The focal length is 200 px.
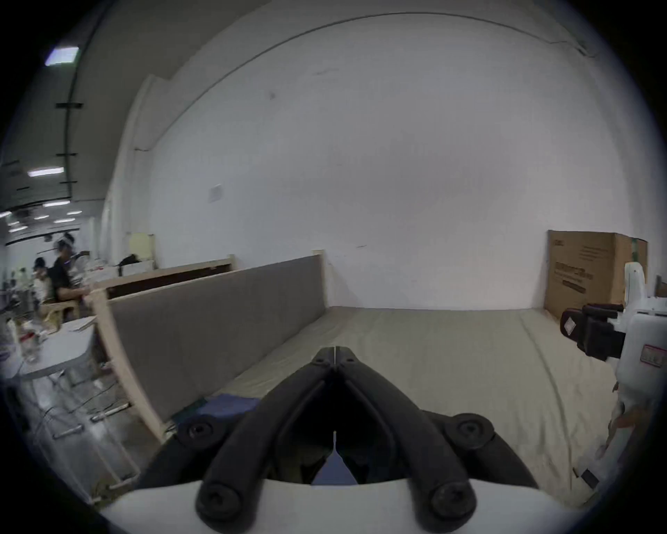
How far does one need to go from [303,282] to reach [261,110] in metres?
1.56

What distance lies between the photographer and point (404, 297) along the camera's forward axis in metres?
1.15

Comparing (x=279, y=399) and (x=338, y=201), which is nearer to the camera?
(x=279, y=399)

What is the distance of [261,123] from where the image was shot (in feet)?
4.34

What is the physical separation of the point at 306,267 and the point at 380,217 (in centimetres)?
52.1

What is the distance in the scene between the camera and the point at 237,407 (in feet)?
1.37

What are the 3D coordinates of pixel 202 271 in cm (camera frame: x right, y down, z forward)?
(-104.8, 2.7, 135.2)

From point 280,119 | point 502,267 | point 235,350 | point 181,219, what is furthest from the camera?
point 181,219

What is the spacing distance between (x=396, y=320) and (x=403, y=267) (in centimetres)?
32.0

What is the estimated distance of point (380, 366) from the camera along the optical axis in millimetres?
617

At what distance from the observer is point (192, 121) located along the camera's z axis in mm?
1690

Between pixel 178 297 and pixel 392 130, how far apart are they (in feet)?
4.42

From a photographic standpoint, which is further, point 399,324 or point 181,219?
point 181,219

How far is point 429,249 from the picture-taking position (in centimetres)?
105.2

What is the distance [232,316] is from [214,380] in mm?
222

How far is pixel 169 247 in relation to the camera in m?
2.15

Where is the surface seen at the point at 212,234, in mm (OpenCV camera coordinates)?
(-1199, -334, 1704)

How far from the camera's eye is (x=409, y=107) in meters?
0.93

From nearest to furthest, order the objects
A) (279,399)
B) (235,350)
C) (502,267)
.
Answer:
(279,399) < (235,350) < (502,267)

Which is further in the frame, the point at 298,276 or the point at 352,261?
the point at 352,261

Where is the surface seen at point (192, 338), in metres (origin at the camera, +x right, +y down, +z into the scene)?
(-0.396, 0.197, 0.440)

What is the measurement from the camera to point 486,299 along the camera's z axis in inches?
37.43

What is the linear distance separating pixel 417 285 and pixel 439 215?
0.43 metres
